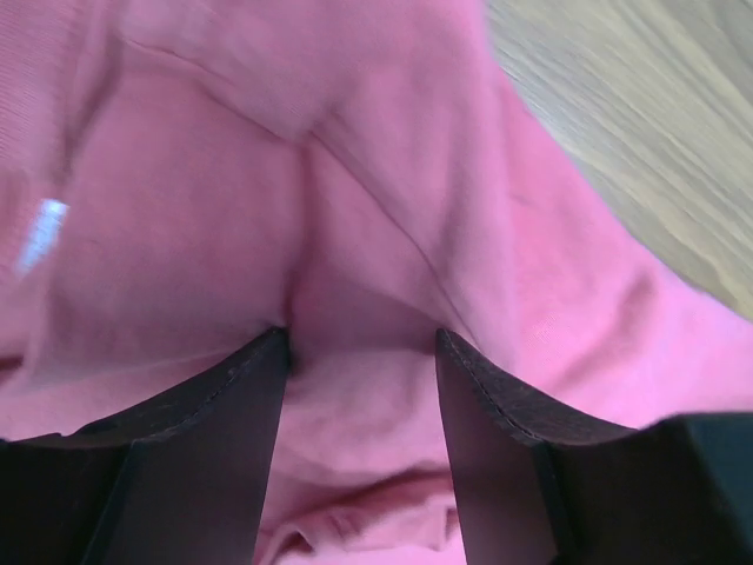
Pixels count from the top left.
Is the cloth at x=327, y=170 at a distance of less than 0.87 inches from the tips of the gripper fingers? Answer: Nope
